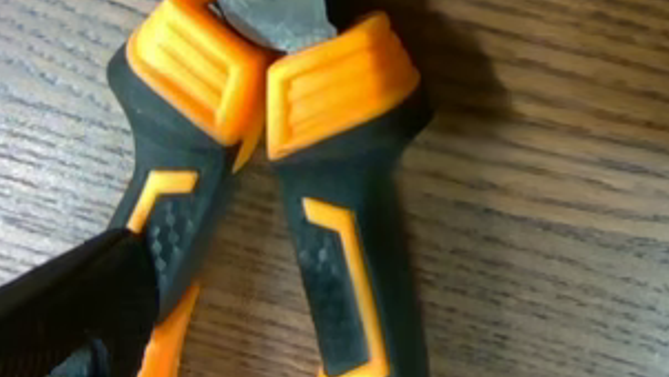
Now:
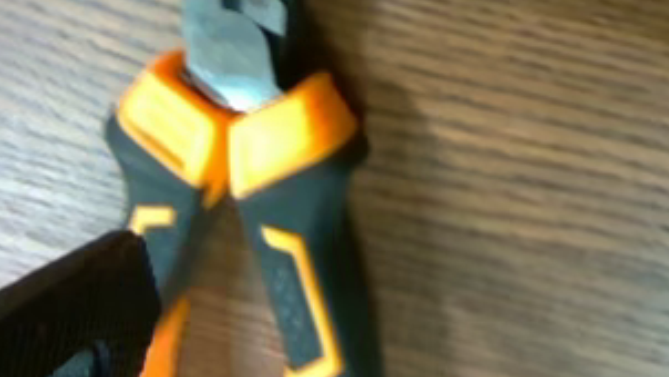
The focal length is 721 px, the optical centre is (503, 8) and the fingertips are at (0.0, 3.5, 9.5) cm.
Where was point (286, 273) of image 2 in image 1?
[328, 255]
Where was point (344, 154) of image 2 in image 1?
[403, 113]
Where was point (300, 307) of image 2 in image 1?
[343, 296]
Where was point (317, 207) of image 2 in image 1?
[369, 177]
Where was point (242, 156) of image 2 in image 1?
[283, 106]
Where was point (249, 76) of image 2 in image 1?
[295, 8]
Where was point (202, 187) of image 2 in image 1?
[233, 144]
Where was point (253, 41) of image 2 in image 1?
out of view
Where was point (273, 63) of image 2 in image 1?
out of view
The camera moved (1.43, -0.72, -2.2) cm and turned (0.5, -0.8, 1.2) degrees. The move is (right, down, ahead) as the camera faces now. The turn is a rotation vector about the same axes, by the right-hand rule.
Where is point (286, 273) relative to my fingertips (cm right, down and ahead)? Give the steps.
Match in image 1: (328, 255)
Lens distortion: small
With the camera's turn undone = (328, 255) rotated by (-0.5, 0.8, -1.2) degrees = (343, 265)
Parallax in x = 343 - 286 = 57 px
Pixels from centre = 343 - 503 = -160 px
Depth = (focal length * move right - pixels from centre * move ahead) / parallax = (721 * 1.43 - (-160) * (-2.2)) / 57 = (1031.03 - 352) / 57 = 679.03 / 57 = 11.9 cm
Right of the camera = (x - centre x) * depth / focal length = (286 - 503) * 11.9 / 721 = -3.6 cm
Down from the camera = (y - centre y) * depth / focal length = (273 - 8) * 11.9 / 721 = 4.4 cm
From the fingertips = (right, down, depth) - fingertips = (-3.6, 4.4, 11.9) - (0.0, 3.5, 9.5) = (-3.6, 0.9, 2.4) cm
Between the fingers? no
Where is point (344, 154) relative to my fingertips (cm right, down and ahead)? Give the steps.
Match in image 1: (403, 113)
Lens distortion: small
With the camera's turn undone = (403, 113) rotated by (-0.5, 0.8, -1.2) degrees = (415, 121)
Parallax in x = 415 - 344 = 71 px
Pixels from centre = 415 - 503 = -88 px
Depth = (focal length * move right - pixels from centre * move ahead) / parallax = (721 * 1.43 - (-88) * (-2.2)) / 71 = (1031.03 - 193.6) / 71 = 837.43 / 71 = 11.8 cm
Right of the camera = (x - centre x) * depth / focal length = (344 - 503) * 11.8 / 721 = -2.6 cm
Down from the camera = (y - centre y) * depth / focal length = (154 - 8) * 11.8 / 721 = 2.4 cm
From the fingertips = (right, down, depth) - fingertips = (-2.6, 2.4, 11.8) - (0.0, 3.5, 9.5) = (-2.6, -1.1, 2.3) cm
Between the fingers? no
